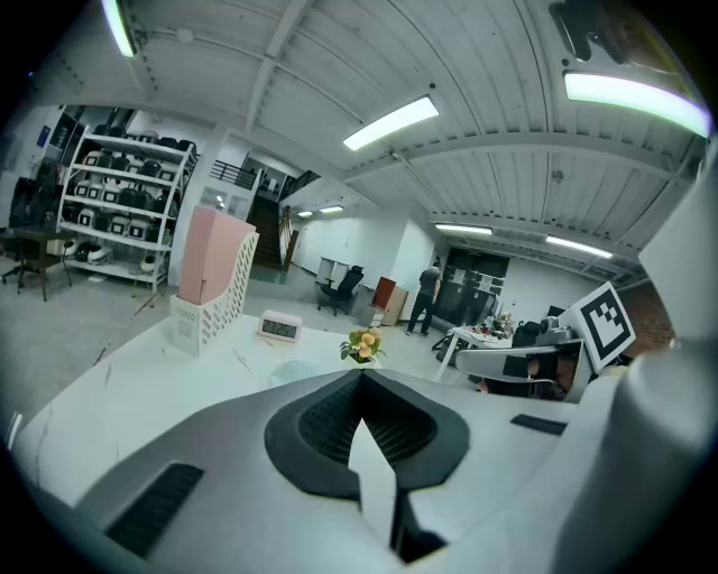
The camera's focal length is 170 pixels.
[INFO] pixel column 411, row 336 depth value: 11 feet
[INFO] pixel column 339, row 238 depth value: 16 feet
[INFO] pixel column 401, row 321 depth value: 13 feet
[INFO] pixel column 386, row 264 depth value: 12 feet
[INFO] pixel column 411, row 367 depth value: 7 feet
